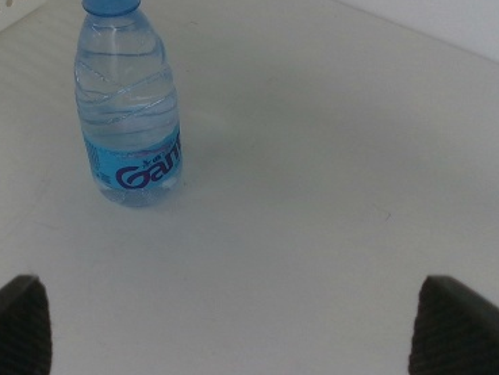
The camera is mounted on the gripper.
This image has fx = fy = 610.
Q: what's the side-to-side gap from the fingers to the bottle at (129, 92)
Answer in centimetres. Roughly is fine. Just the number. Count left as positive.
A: +5
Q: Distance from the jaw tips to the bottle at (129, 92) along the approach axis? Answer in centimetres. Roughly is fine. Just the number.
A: 24
